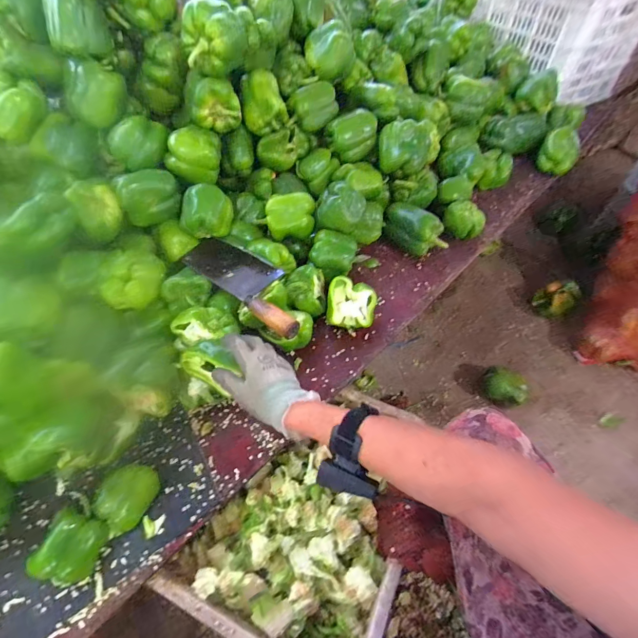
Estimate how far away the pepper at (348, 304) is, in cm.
63.8
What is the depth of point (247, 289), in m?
0.567
